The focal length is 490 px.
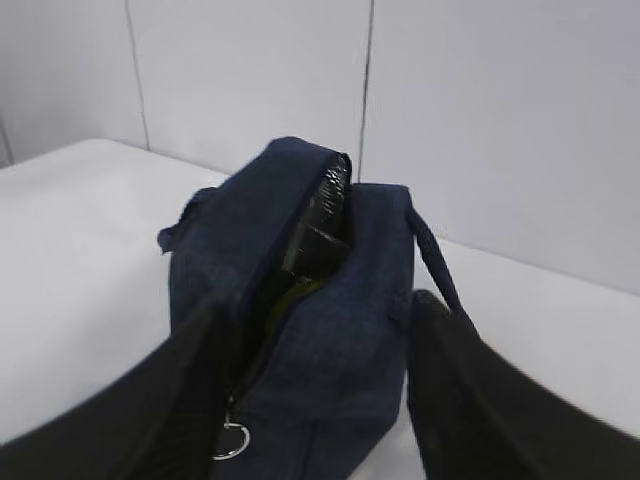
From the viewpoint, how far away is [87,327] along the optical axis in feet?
1.706

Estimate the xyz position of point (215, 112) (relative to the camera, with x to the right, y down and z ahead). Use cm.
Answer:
(-16.5, -17.0, 76.0)

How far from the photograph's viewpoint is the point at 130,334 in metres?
0.509

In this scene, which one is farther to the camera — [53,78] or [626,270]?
[53,78]

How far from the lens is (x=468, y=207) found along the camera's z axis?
0.616 metres

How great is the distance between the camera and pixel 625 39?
0.454 m

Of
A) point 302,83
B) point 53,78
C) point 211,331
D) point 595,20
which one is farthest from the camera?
point 53,78

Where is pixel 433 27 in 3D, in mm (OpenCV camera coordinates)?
(120, -210, 533)

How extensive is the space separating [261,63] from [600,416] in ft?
1.829

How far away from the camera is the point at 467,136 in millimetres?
571

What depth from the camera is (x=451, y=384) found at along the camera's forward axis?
3.40 inches

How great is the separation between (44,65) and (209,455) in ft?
3.481

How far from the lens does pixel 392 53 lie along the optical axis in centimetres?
56.8

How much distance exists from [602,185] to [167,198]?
616 millimetres

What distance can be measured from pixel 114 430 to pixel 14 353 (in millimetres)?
509

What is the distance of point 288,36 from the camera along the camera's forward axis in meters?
0.631

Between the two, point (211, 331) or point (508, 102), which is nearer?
point (211, 331)

